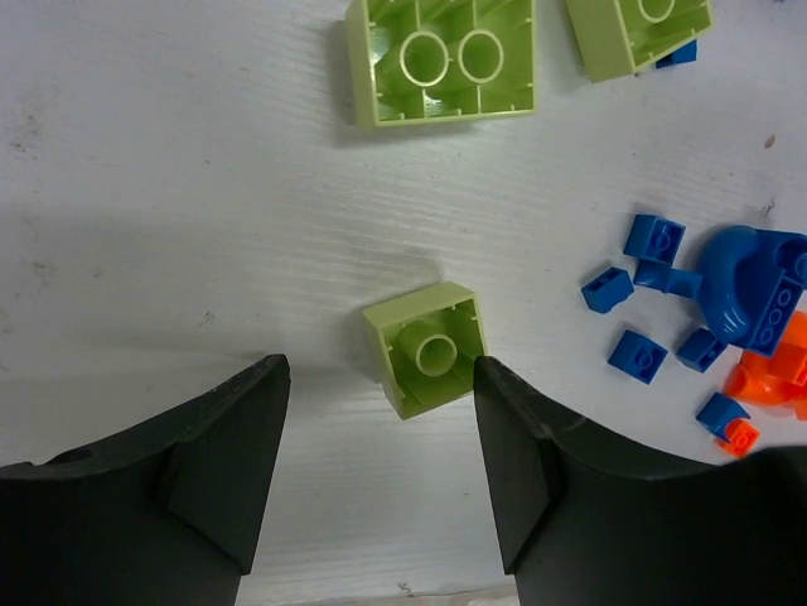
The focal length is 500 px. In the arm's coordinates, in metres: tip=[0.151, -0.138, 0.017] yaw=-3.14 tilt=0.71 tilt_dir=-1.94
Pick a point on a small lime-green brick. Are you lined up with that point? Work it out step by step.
Small lime-green brick: pixel (426, 347)
Where the gripper would land if lowered straight down: (387, 363)
Offset right in the picture ≈ 0.013 m
Offset up in the picture ≈ 0.004 m
Picture right, in the arm's axes = (cos(yaw), sin(yaw)) = (cos(-3.14), sin(-3.14)) = (-1.000, -0.002)
Picture up, in the arm's axes = (-sin(yaw), cos(yaw)) = (0.002, -1.000)
Move = offset right · picture right + offset up · picture up = 0.013 · (-1.000, -0.002) + 0.004 · (0.002, -1.000) = (-0.013, -0.004) m
Target = tip + move = (0.151, -0.138) + (-0.013, -0.004) = (0.138, -0.142) m
Length of the move = √((-0.013)² + (-0.004)²) = 0.014 m
Lined up (within 0.02 m)? 0.014 < 0.02, so yes
